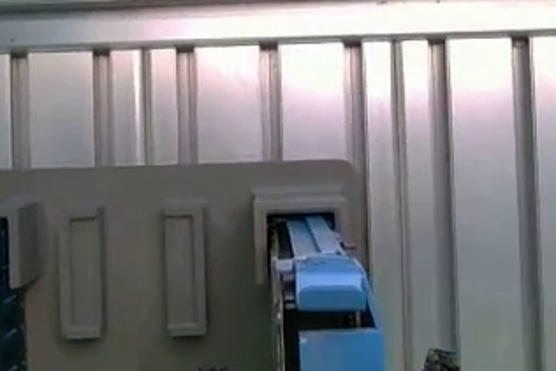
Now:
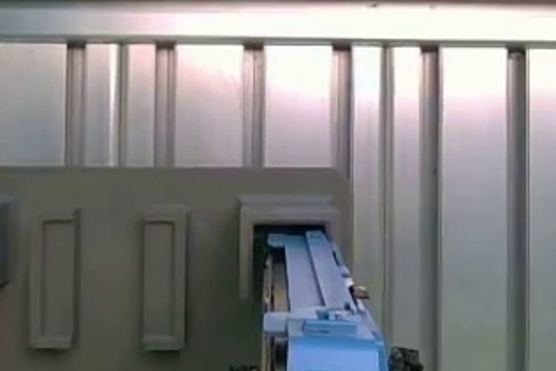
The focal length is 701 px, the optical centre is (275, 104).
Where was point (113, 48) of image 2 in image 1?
[136, 54]
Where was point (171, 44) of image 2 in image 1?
[190, 48]
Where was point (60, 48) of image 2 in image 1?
[86, 56]
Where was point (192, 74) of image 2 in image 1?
[212, 76]
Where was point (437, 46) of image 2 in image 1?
[443, 39]
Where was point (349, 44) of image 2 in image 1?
[359, 41]
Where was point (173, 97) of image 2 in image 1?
[194, 98]
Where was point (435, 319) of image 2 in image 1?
[452, 300]
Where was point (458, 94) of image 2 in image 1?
[465, 84]
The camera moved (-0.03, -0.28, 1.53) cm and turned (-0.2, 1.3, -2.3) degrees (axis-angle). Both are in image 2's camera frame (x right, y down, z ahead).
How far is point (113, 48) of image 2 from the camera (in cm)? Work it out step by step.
Match in image 1: (136, 54)
Lens distortion: small
Without the rotation = (136, 54) rotated by (0.2, -1.3, 2.3) degrees = (122, 45)
Parallax in x = 122 - 113 = 9 px, too small to triangulate
Estimated depth ≈ 31.1 cm
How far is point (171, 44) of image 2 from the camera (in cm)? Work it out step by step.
Match in image 1: (190, 48)
Lens distortion: small
Without the rotation = (190, 48) rotated by (0.2, -1.3, 2.3) degrees = (176, 42)
Parallax in x = 176 - 171 = 5 px, too small to triangulate
Estimated depth ≈ 31.3 cm
